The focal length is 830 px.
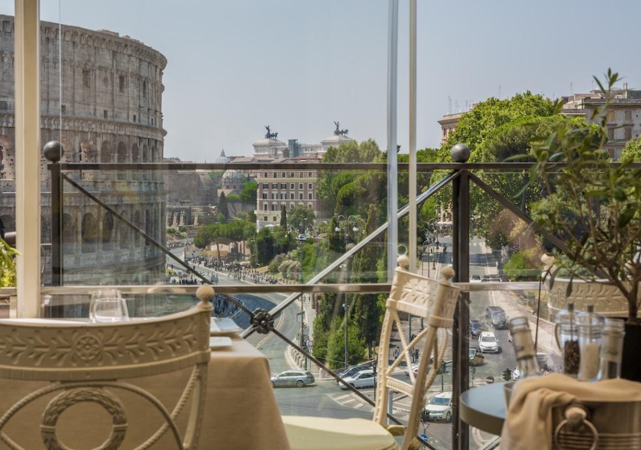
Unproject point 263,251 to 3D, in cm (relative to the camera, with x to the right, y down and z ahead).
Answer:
(-24, 11, 346)

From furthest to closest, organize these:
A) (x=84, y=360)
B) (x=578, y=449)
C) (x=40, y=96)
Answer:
(x=40, y=96) → (x=84, y=360) → (x=578, y=449)

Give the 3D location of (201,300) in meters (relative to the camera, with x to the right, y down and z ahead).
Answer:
(-0.24, 0.15, 1.69)

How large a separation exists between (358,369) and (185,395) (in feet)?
6.49

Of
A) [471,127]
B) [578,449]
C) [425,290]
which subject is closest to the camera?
[578,449]

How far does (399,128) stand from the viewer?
11.4 ft

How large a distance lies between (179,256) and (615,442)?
7.71ft

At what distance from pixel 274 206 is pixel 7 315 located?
1.12 meters

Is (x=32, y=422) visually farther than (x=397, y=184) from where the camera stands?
No

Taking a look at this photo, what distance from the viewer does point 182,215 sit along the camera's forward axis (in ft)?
11.0

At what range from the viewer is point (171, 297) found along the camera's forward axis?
332 cm

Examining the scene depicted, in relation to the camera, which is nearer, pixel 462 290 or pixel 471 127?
pixel 462 290

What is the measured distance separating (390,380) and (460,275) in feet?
3.79

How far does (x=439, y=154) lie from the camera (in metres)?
15.4

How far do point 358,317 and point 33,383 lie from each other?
1.74 metres

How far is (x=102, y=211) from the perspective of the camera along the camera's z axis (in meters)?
3.28

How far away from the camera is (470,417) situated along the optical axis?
150 cm

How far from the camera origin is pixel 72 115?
3.21 m

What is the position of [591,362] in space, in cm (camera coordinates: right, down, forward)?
(47, 24, 142)

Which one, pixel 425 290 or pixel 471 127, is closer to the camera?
pixel 425 290

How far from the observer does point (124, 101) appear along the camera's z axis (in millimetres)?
3295

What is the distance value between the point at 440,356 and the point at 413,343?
11.4 inches

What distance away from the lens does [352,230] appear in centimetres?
349
